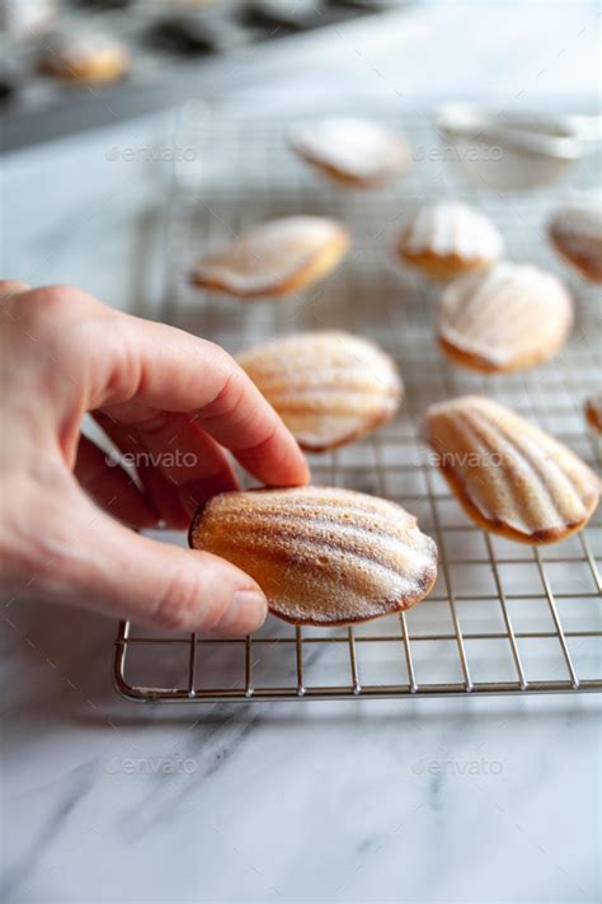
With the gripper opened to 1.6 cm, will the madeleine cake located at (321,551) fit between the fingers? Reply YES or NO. NO
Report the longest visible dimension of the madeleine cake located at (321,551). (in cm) about 7 cm
